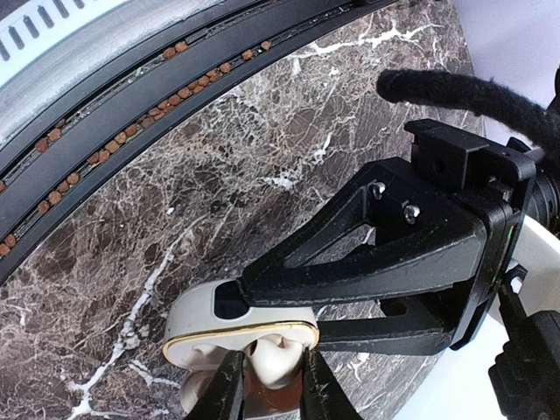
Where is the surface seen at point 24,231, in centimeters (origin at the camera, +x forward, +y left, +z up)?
(14.2, 15.3, -1.3)

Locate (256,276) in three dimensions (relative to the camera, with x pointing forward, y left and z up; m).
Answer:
(0.098, 0.005, -0.022)

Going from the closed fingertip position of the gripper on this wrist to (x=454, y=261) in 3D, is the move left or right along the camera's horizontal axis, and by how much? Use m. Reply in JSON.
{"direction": "right", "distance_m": 0.056}

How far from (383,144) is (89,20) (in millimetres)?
279

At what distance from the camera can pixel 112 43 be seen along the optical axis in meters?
0.144

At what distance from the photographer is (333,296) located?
9.0 centimetres

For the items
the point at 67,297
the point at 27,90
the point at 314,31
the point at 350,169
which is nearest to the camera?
the point at 27,90

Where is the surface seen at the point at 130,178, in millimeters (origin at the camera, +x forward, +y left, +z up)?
(172, 88, 20)

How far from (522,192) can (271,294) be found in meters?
0.094

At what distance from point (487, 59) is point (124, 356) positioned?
626 millimetres

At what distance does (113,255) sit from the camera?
17.5 centimetres

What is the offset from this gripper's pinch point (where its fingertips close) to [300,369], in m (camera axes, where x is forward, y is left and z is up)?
(-0.003, -0.009, -0.001)

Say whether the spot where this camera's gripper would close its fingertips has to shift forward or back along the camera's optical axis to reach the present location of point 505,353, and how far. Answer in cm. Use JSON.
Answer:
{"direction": "back", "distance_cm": 2.4}

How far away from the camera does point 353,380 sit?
0.365 metres

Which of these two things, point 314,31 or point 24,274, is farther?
point 314,31

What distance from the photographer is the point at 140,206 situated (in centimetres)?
17.9

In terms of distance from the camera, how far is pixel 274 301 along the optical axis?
0.093 metres

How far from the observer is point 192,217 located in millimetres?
200

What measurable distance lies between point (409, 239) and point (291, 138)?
0.522 ft

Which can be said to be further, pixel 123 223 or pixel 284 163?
pixel 284 163

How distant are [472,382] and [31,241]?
81.0cm

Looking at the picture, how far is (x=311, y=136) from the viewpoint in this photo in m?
0.239

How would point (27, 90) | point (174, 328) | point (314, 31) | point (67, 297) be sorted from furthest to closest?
point (314, 31) → point (67, 297) → point (27, 90) → point (174, 328)

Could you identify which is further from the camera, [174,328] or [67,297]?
[67,297]

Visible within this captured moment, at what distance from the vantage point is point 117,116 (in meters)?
0.160

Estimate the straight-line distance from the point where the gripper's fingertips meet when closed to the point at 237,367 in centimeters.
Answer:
1.7

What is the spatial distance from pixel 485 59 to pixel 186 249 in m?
0.537
